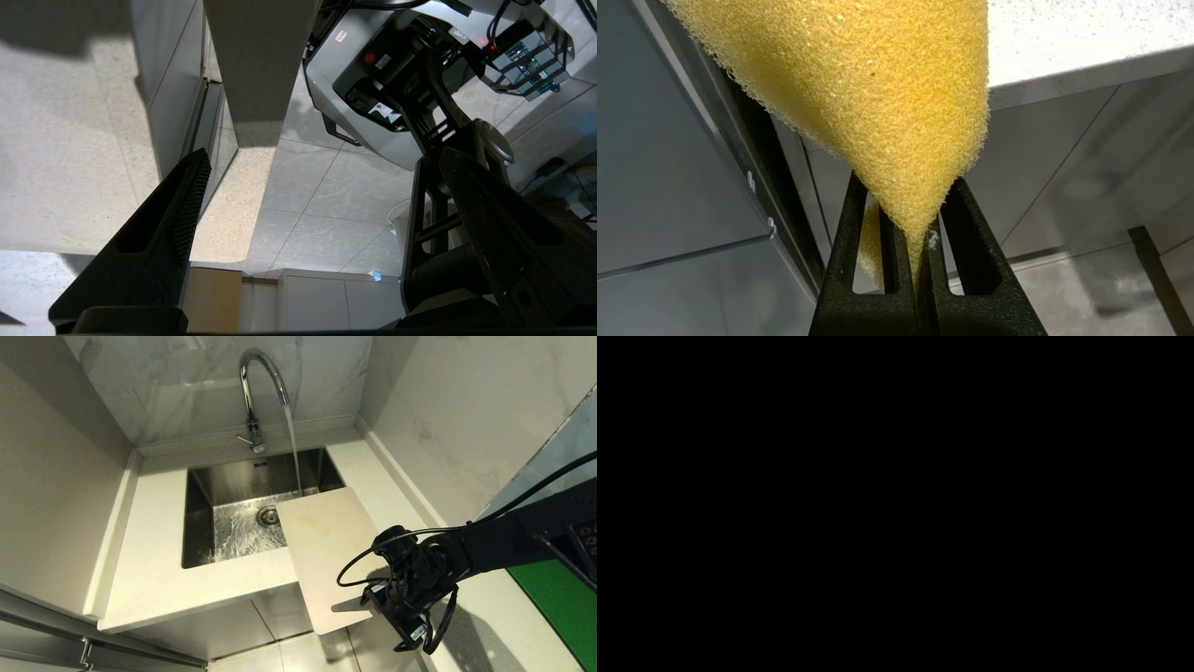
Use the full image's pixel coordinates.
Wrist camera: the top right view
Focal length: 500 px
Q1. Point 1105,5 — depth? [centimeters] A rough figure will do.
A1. Estimated at 44 centimeters.

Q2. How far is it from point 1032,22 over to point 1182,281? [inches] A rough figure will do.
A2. About 34 inches apart.

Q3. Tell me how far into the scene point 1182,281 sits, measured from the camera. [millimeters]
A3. Close to 1045 millimeters.

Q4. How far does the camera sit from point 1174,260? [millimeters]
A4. Close to 1051 millimeters.

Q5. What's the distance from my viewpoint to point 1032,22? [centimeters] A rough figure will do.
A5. The depth is 43 centimeters.

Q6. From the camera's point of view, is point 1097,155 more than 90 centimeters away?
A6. Nope

